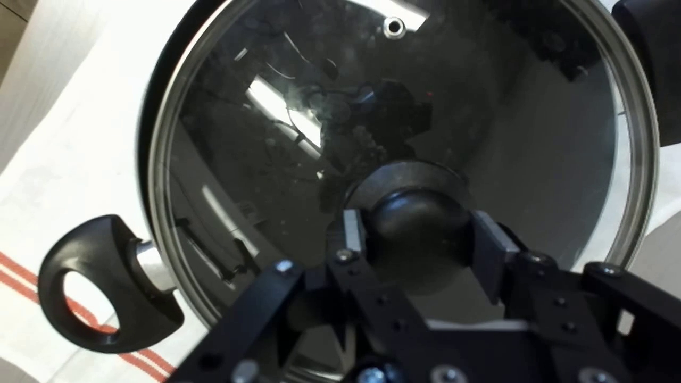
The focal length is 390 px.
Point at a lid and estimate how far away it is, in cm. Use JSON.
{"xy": [327, 88], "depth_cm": 19.5}
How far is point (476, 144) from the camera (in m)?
0.200
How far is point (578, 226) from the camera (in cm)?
21.2
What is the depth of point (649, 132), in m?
0.195
